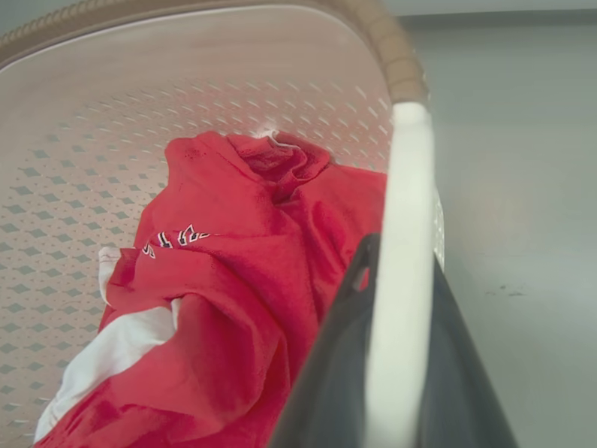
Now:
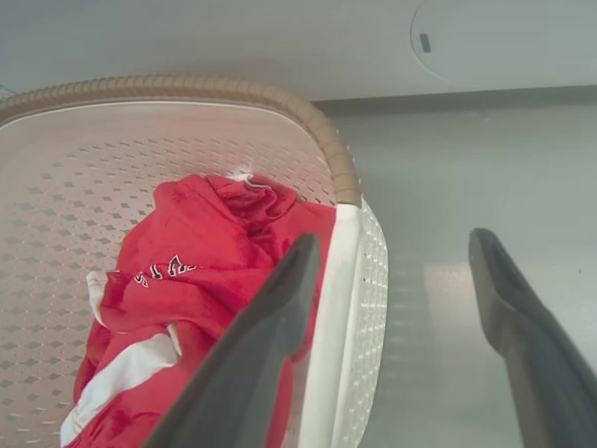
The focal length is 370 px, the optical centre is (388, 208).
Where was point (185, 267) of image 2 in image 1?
moved
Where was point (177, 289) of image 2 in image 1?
moved
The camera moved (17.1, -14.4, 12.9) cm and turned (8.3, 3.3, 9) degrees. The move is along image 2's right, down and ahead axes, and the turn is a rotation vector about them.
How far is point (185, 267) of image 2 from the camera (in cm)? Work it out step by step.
Match in image 1: it moved, so can't triangulate
Estimated depth ≈ 21.5 cm
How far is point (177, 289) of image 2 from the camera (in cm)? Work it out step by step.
Match in image 1: it moved, so can't triangulate
Estimated depth ≈ 20.8 cm
